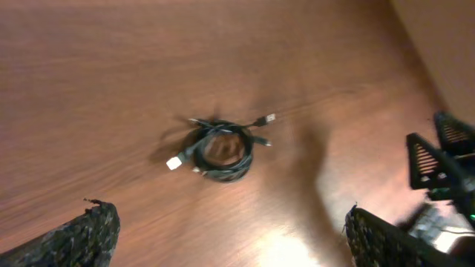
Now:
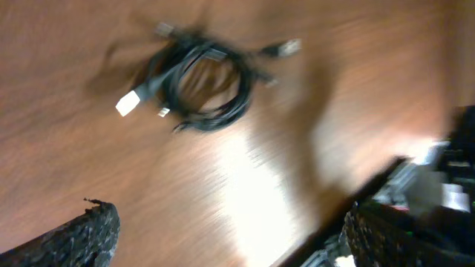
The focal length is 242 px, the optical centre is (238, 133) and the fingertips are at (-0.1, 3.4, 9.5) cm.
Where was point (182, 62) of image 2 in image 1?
[205, 137]
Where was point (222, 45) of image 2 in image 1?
[229, 126]
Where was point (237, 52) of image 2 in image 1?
[240, 128]
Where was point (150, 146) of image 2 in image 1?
[188, 194]
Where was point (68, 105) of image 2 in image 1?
[140, 170]
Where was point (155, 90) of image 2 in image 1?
[190, 155]
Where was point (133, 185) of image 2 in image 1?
[176, 223]
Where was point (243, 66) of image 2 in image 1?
[244, 135]
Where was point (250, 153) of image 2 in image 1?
[264, 200]
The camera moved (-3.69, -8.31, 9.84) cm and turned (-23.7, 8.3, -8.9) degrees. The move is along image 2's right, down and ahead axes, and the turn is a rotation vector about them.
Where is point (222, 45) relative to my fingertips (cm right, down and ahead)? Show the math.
Match in image 1: (229, 126)
Lens distortion: small
Without the rotation = (229, 126) rotated by (23.7, -8.3, 8.9) degrees = (200, 13)
Disparity in y = 13 - 45 = -32 px
Pixels from centre = 13 - 133 = -120 px
Depth = (focal length · move down - pixels from centre · move ahead) / disparity = (242 · (-8.31) - (-120) · 9.84) / (-32) = (-2011.02 - (-1180.8)) / (-32) = -830.22 / (-32) = 25.9 cm
Right of the camera = (x - centre x) · depth / focal length = (222 - 238) · 25.9 / 242 = -1.7 cm
Down from the camera = (y - centre y) · depth / focal length = (45 - 133) · 25.9 / 242 = -9.4 cm
From the fingertips = (right, down, depth) - fingertips = (-1.7, -9.4, 25.9) - (-0.1, 3.4, 9.5) = (-1.6, -12.8, 16.4) cm
Is that point where the fingertips would close? no
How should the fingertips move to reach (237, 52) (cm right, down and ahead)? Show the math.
Match in image 1: (240, 128)
Lens distortion: small
Without the rotation = (240, 128) rotated by (23.7, -8.3, 8.9) degrees = (212, 18)
Disparity in y = 18 - 52 = -34 px
Pixels from centre = 18 - 133 = -115 px
Depth = (focal length · move down - pixels from centre · move ahead) / disparity = (242 · (-8.31) - (-115) · 9.84) / (-34) = (-2011.02 - (-1131.6)) / (-34) = -879.42 / (-34) = 25.9 cm
Right of the camera ≈ 0.0 cm
Down from the camera ≈ -8.8 cm
From the fingertips = (right, down, depth) - fingertips = (0.0, -8.8, 25.9) - (-0.1, 3.4, 9.5) = (0.1, -12.2, 16.4) cm
Is that point where the fingertips would close? no
